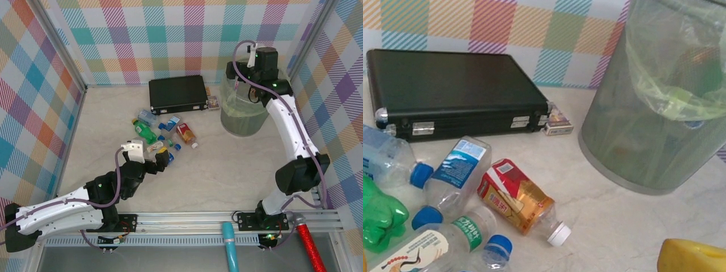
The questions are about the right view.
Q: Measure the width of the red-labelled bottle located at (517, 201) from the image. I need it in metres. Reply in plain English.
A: From the image, the width of the red-labelled bottle located at (517, 201) is estimated at 0.06 m.
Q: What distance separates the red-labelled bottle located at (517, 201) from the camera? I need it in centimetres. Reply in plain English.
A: Measured from the camera, the red-labelled bottle located at (517, 201) is 37 cm away.
